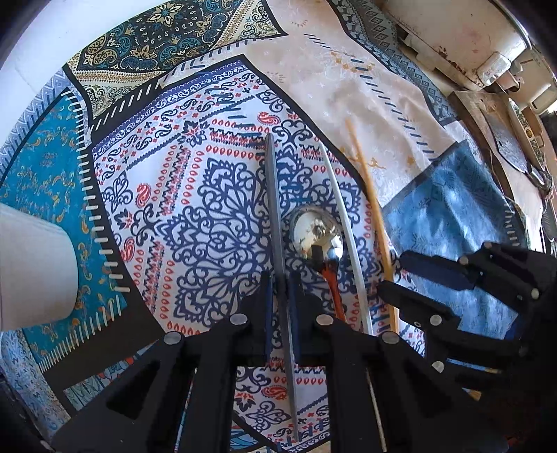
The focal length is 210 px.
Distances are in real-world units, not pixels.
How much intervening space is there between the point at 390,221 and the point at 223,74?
0.191 metres

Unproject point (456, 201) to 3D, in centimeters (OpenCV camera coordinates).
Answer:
(17.3, -2.3, 15.3)

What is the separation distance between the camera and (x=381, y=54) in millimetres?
197

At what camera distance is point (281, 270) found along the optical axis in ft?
0.421

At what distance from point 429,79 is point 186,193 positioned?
354 mm

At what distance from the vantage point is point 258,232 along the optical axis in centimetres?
13.3

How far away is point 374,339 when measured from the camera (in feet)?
0.220

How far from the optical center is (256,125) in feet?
0.486

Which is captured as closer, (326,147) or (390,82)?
(326,147)

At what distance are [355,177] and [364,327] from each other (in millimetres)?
104

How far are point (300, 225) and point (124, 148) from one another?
6.10 inches

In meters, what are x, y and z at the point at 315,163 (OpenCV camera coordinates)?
(0.026, -0.043, 0.146)

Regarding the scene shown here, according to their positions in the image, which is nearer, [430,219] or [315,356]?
[315,356]

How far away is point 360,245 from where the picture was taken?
0.440ft

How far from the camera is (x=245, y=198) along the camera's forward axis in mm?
136

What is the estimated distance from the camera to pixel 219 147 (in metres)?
0.141

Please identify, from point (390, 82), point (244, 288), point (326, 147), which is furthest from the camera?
point (390, 82)

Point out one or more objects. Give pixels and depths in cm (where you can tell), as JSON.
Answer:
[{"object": "grey chopstick", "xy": [274, 223], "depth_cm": 13.3}, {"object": "white chopstick", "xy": [343, 223], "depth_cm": 13.3}, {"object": "wooden chopstick", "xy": [375, 205], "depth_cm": 13.9}, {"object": "wooden board", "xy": [475, 108]}, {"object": "metal spoon", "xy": [315, 233], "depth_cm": 13.4}]
